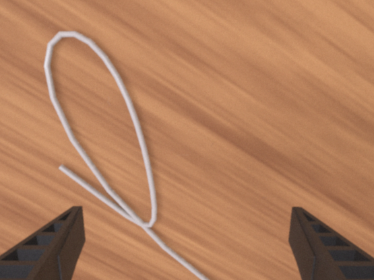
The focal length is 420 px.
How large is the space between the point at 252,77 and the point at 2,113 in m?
0.131

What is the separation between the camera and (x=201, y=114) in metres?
0.220

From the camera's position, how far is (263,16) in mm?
202

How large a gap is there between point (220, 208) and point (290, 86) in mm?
79

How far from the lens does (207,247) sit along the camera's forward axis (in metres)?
0.247

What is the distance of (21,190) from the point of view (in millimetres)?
236

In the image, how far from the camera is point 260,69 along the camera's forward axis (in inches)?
8.31

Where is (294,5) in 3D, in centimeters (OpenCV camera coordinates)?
(5.1, -6.4, 20.1)

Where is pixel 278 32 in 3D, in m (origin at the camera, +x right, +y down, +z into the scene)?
(0.045, -0.053, 0.205)

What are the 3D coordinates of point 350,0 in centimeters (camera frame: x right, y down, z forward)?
(7.8, -6.7, 19.9)

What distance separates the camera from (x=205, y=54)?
0.686 feet

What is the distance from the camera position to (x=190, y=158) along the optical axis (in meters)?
0.228

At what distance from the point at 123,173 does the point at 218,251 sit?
73mm

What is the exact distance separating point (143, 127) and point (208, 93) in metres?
0.039

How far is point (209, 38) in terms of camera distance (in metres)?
0.206

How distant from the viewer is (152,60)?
210mm
